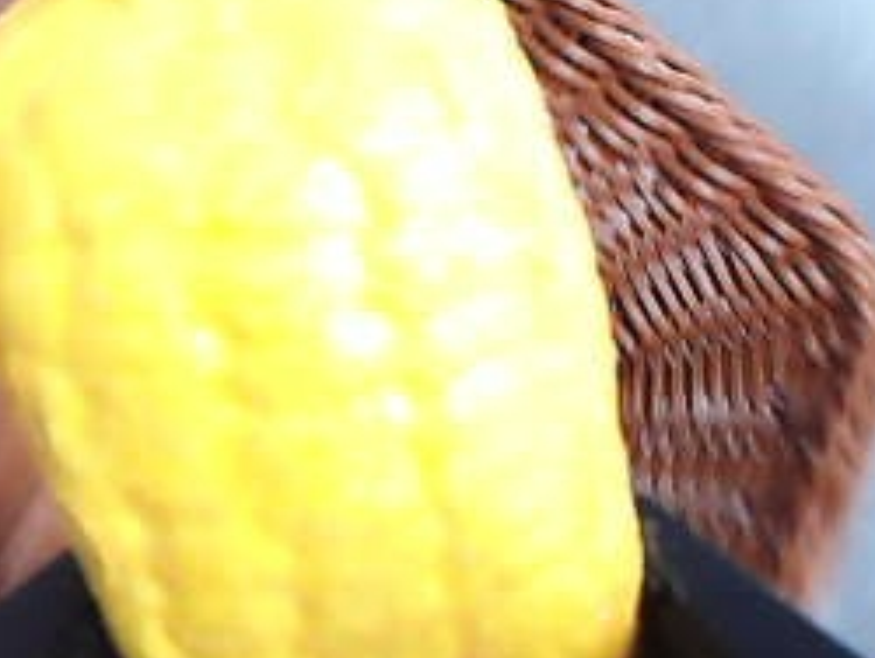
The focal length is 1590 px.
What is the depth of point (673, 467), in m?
0.406
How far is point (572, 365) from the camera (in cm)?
12.8
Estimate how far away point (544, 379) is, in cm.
12.5
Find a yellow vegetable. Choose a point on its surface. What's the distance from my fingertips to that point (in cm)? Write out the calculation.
Where the fingertips would meet: pixel (389, 550), depth ≈ 13.3 cm
Yellow vegetable: pixel (309, 442), depth ≈ 11.8 cm
Forward = object depth - fingertip depth = 11.8 - 13.3 = -1.5 cm
Right of the fingertips ≈ -0.6 cm
Down from the fingertips ≈ -1.1 cm
Distance = √(forward² + right² + down²) = √((-1.5)² + (-0.6)² + (-1.1)²) = 2.0 cm
